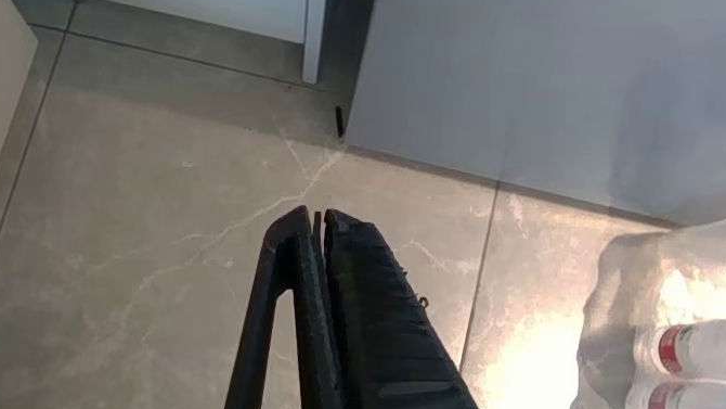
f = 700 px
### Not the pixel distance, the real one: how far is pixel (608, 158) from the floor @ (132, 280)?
53.7 cm

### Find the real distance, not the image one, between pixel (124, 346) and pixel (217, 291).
12.8 cm

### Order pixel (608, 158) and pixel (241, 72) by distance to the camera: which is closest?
Pixel (608, 158)

